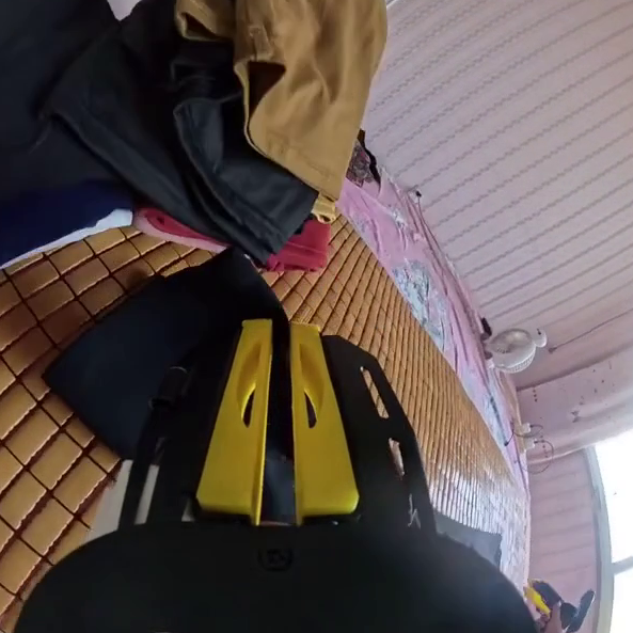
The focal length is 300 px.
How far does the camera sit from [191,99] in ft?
0.37

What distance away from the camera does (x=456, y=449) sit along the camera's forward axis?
64.7 cm

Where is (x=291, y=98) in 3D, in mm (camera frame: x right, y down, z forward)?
(-15, -161, 187)

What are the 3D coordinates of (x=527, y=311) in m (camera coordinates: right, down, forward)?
(1.466, -0.038, 1.800)

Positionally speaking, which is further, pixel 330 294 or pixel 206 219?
pixel 330 294

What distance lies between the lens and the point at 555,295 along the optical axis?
167.3 centimetres

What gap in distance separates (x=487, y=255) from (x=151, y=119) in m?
1.97

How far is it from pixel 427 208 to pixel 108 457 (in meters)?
1.85

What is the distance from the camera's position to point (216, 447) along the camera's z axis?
0.07m

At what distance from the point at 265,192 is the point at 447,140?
1.66 m

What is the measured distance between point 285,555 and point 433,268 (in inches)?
51.99

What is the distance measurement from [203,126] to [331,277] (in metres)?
0.39

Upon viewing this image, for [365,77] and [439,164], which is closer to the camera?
[365,77]

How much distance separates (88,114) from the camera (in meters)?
0.10

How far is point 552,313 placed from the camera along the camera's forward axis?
1.75m

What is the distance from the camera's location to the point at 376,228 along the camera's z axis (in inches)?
33.65

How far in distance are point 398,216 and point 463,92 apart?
35.08 inches

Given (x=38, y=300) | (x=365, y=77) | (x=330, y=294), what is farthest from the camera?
(x=330, y=294)

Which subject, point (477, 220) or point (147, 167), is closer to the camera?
point (147, 167)

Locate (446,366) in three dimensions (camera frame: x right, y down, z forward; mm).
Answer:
(378, 143, 820)

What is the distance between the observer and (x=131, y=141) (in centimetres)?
12.4

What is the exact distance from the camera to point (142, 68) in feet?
0.35

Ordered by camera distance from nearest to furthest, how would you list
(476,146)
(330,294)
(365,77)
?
(365,77), (330,294), (476,146)
